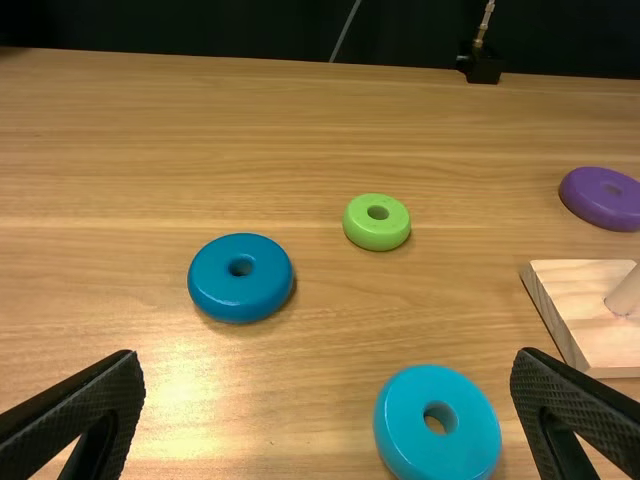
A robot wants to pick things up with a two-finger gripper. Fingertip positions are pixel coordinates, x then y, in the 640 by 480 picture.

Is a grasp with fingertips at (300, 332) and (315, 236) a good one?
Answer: No

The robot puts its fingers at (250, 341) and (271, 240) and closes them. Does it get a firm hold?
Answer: Yes

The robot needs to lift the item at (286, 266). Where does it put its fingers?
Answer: [[172, 292], [306, 275]]

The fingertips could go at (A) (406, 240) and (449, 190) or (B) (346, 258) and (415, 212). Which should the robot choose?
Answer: B

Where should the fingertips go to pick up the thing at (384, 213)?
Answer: [[330, 218], [421, 238]]

